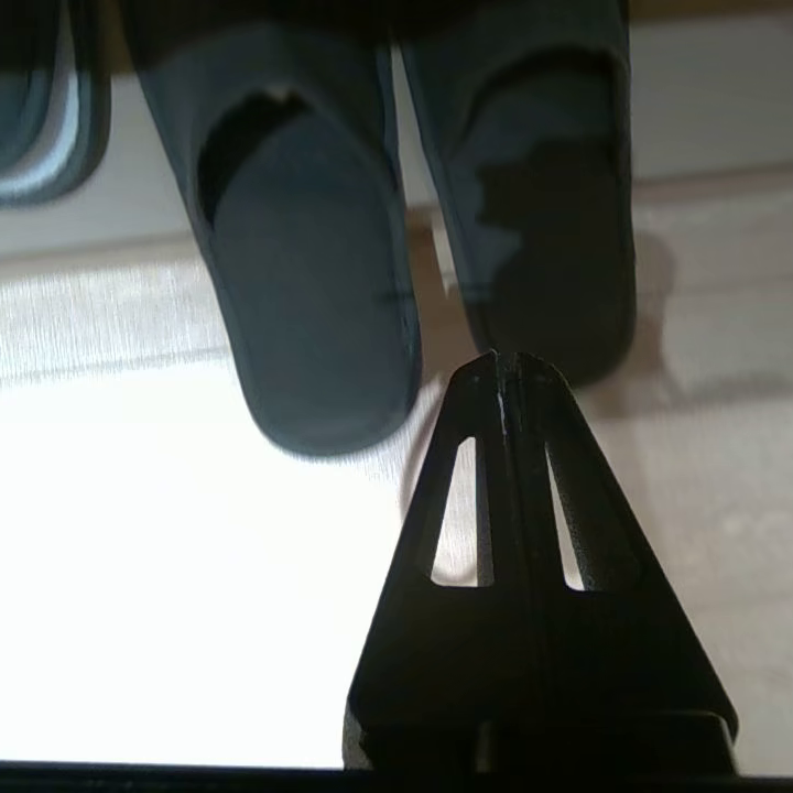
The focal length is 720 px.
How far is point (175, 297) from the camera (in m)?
0.420
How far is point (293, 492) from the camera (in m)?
0.432
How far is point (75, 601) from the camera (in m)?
0.425
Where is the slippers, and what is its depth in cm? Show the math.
Pixel: (307, 276)
Opposite edges: (194, 232), (403, 210)
Span in pixels = sqrt((403 - 194)^2 + (232 - 210)^2) = 210 px
Physical span: about 9.7 cm
Depth = focal length * physical span / span in pixels = 720 * 9.7 / 210 = 33.3 cm
